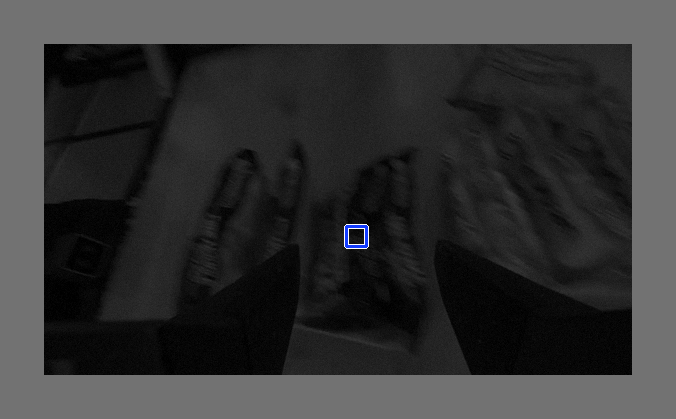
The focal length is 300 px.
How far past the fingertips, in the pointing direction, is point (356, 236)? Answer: ~9.2cm
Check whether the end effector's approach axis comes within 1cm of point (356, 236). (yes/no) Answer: no
